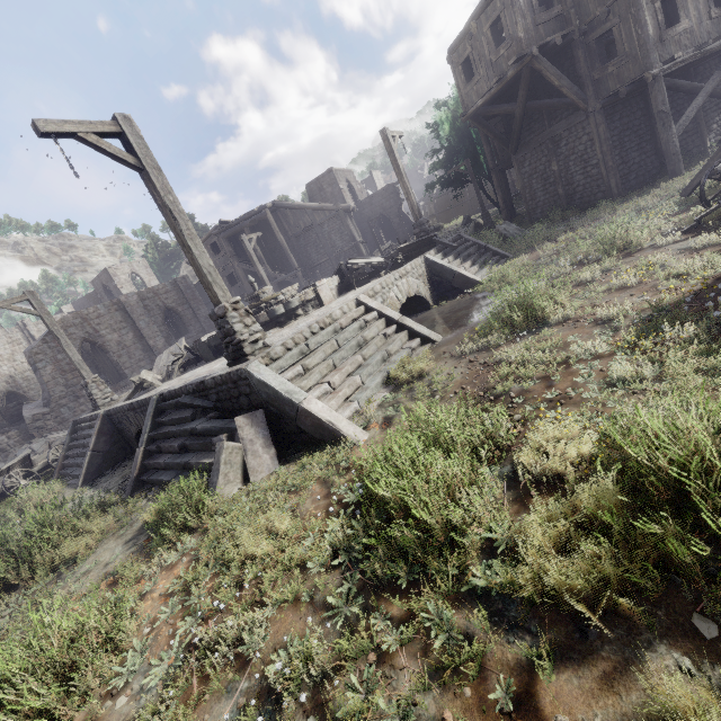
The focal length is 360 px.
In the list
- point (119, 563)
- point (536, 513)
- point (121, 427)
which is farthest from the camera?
point (121, 427)

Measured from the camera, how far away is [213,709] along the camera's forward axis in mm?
2609

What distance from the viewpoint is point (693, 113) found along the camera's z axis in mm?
13211

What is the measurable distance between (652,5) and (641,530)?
18.7 metres

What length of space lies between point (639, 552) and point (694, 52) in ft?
63.2

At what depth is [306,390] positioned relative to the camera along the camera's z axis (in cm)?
634

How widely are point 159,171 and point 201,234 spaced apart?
80.3 metres

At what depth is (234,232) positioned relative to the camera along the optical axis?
96.7 ft

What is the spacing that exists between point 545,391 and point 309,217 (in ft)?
96.5

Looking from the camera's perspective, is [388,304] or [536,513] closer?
[536,513]

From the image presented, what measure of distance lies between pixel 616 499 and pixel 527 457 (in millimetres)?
952

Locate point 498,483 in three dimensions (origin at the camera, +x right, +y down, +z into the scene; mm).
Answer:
(1251, 1118, 3268)

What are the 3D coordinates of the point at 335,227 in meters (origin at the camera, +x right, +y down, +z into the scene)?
(-2.12, -11.18, 30.19)

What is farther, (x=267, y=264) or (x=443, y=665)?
(x=267, y=264)

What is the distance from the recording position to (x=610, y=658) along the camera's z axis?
191cm

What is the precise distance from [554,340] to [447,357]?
203 cm

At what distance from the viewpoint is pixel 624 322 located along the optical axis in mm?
5203

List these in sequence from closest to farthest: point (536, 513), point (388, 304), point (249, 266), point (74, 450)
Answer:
1. point (536, 513)
2. point (388, 304)
3. point (74, 450)
4. point (249, 266)

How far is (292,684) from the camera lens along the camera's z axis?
7.99 ft

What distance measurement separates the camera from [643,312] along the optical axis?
5.23m

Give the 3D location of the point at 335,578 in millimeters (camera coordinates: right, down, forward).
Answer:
(-222, 1913, 3164)

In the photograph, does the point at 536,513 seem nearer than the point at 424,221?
Yes

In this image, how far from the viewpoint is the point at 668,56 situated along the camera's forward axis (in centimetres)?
1279
